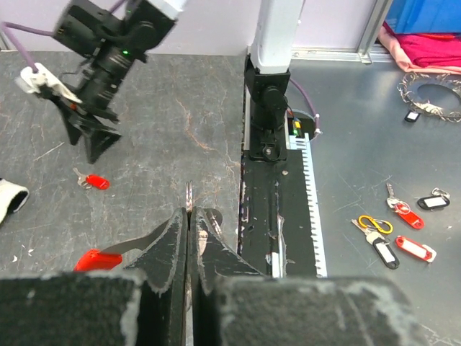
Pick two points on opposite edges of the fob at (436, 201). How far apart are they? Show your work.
Actual size ~ 5.2 cm
Opposite edges: (418, 205), (448, 199)
Size in pixels = sqrt((448 - 418)**2 + (205 - 199)**2) = 31 px
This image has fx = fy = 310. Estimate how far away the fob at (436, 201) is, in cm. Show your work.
Depth = focal length * actual size / size in pixels = 310 * 5.2 / 31 = 52.0 cm
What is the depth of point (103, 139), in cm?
51.3
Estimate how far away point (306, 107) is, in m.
0.682
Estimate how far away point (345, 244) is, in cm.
48.2
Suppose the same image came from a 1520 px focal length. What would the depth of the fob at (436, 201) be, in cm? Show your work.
Depth = focal length * actual size / size in pixels = 1520 * 5.2 / 31 = 255.0 cm
